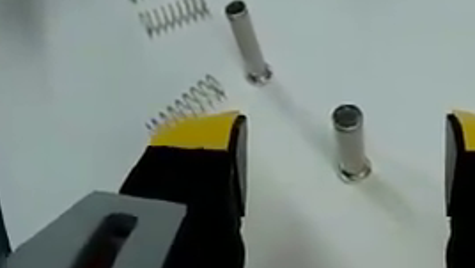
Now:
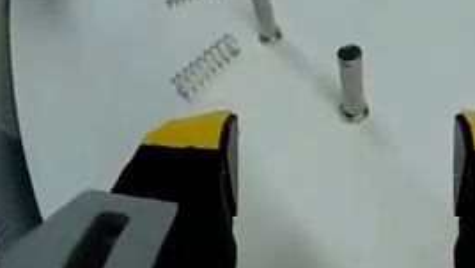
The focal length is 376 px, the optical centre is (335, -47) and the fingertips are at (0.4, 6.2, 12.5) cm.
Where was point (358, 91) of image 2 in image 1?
[359, 151]
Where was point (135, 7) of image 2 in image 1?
[114, 33]
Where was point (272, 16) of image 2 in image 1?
[259, 53]
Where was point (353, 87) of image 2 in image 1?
[353, 149]
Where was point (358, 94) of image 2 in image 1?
[359, 154]
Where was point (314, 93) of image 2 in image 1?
[307, 143]
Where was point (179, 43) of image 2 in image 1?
[159, 78]
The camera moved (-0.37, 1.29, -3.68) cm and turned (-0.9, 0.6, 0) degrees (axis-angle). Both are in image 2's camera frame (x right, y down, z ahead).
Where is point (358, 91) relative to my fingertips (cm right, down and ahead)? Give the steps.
In image 1: (359, 151)
Lens distortion: too large to triangulate
Estimated depth ≈ 18.6 cm
Right of the camera ≈ 1.2 cm
Down from the camera ≈ 7.1 cm
Offset = (right, down, depth) - fingertips = (1.2, 7.1, 18.6) - (0.4, 6.2, 12.5) = (0.8, 0.9, 6.1) cm
Between the fingers? no
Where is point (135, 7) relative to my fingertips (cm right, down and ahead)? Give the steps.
In image 1: (114, 33)
Lens distortion: too large to triangulate
Estimated depth ≈ 28.7 cm
Right of the camera ≈ -17.0 cm
Down from the camera ≈ 4.6 cm
Offset = (right, down, depth) - fingertips = (-17.0, 4.6, 28.7) - (0.4, 6.2, 12.5) = (-17.4, -1.6, 16.2) cm
Between the fingers? no
